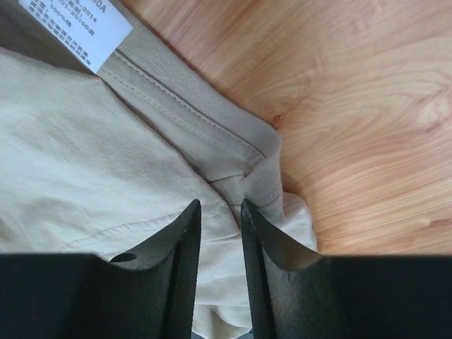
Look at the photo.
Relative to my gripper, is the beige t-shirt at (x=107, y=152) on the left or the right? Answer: Going by the photo, left.
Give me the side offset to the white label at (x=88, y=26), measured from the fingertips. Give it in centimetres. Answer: About 4.3 cm left, I think.
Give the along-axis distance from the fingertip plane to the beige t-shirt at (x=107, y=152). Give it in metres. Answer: 0.017 m.
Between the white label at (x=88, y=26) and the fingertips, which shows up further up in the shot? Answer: The white label at (x=88, y=26) is further up in the shot.
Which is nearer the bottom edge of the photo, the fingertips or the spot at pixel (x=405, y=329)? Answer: The spot at pixel (x=405, y=329) is nearer the bottom of the photo than the fingertips.
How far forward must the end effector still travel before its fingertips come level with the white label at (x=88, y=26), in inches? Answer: 0.5 in along the approach axis.
